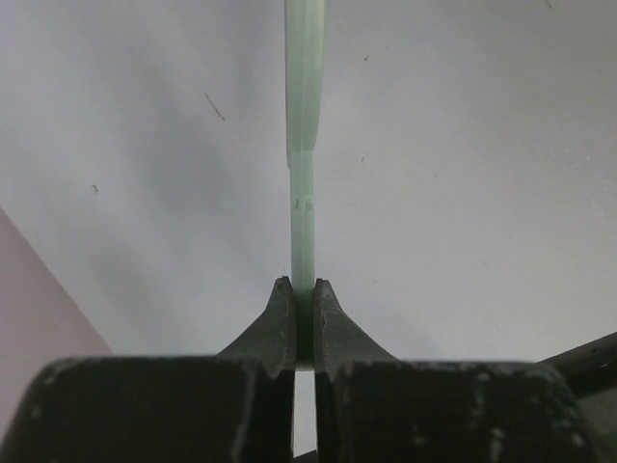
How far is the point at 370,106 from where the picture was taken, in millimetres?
Maybe 275 mm.

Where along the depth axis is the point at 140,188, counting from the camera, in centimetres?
Roughly 32.8 cm from the viewpoint.

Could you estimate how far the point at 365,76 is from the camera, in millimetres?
About 270 mm.

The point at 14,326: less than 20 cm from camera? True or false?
false

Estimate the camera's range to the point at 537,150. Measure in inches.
Estimated at 10.3 in.

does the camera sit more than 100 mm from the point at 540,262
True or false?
true

